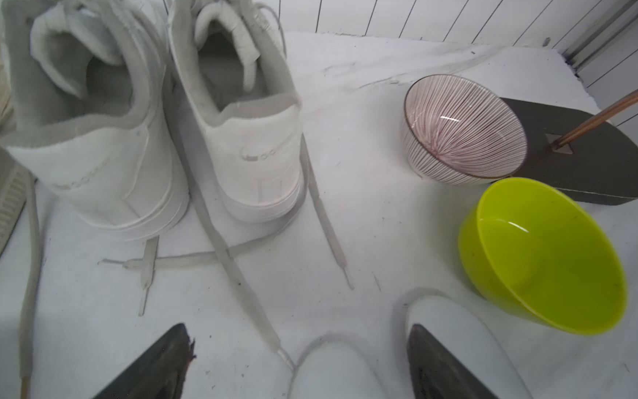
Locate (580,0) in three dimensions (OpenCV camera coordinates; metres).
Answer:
(0.394, -0.281, 0.404)

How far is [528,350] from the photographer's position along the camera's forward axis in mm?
219

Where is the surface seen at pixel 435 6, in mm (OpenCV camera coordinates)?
(172, -270, 381)

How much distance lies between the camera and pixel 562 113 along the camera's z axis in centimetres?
34.3

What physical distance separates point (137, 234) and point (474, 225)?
0.264 metres

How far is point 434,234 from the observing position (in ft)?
0.833

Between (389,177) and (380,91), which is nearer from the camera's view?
(389,177)

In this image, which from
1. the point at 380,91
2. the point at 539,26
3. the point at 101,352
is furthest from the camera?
the point at 539,26

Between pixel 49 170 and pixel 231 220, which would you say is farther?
pixel 231 220

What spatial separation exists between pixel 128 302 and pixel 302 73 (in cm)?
30.3

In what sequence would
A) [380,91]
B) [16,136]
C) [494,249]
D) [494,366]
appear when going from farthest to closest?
[380,91], [494,249], [494,366], [16,136]

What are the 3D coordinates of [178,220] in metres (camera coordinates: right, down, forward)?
(-0.123, 0.017, 0.206)

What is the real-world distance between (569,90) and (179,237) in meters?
0.582

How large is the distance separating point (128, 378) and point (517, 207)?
0.301 meters

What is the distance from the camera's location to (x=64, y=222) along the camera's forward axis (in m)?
0.194

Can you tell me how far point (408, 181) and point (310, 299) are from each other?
6.23 inches

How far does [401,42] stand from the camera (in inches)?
15.74

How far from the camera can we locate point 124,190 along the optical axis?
0.143m

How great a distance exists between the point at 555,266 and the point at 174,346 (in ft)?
0.989

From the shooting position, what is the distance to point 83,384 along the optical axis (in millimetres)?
153

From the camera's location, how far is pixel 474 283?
217 millimetres

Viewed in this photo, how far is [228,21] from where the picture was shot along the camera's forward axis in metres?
0.164
